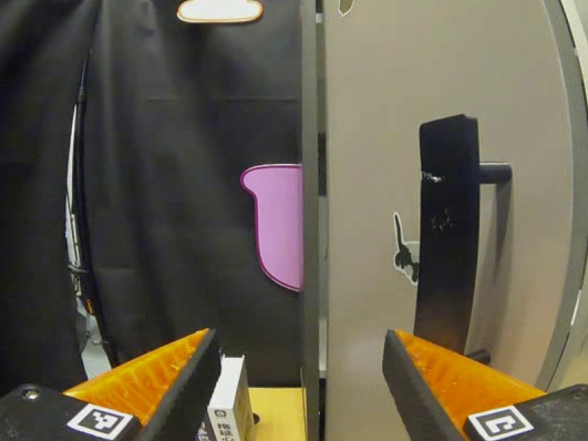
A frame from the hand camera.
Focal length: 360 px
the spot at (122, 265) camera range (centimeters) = 64.4
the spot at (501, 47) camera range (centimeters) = 12.0
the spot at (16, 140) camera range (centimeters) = 44.8
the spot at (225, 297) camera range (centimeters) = 71.0
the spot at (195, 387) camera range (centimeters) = 11.2
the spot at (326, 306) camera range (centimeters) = 34.7
